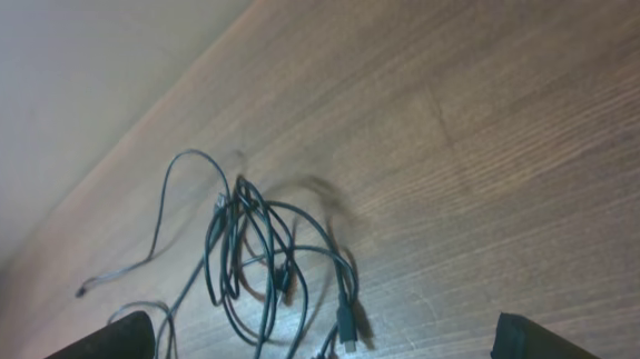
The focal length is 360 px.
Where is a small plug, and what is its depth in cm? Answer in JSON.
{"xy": [346, 317], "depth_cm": 24.7}
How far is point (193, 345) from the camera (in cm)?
34.9
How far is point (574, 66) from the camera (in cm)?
21.2
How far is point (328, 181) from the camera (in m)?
0.30
